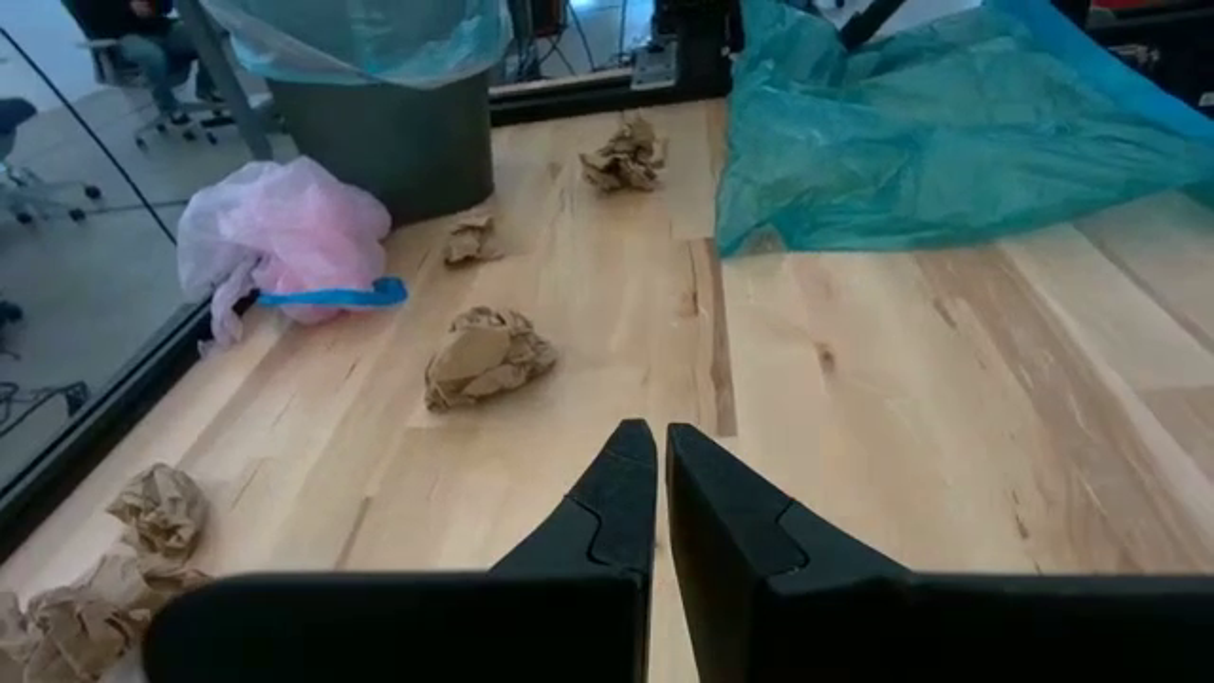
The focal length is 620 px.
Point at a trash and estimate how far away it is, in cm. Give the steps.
Position in the image: (496, 353)
Opposite edges: (425, 372), (536, 334)
Apparent span = √((536 − 425)² + (372 − 334)²) = 117 px
Physical span ≈ 6.0 cm
Depth = focal length × physical span / apparent span = 620 × 6.0 / 117 = 31.8 cm
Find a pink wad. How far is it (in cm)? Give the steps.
Position in the image: (279, 230)
Opposite edges: (180, 270), (387, 216)
Apparent span = √((387 − 180)² + (270 − 216)²) = 214 px
Physical span ≈ 15.0 cm
Depth = focal length × physical span / apparent span = 620 × 15.0 / 214 = 43.5 cm
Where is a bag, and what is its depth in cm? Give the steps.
Position in the image: (420, 44)
Opposite edges: (234, 44), (507, 44)
Apparent span = 507 − 234 = 273 px
Physical span ≈ 18.7 cm
Depth = focal length × physical span / apparent span = 620 × 18.7 / 273 = 42.5 cm
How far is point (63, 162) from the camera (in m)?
3.284
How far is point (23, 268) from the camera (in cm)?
255.9
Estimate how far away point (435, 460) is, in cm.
29.5
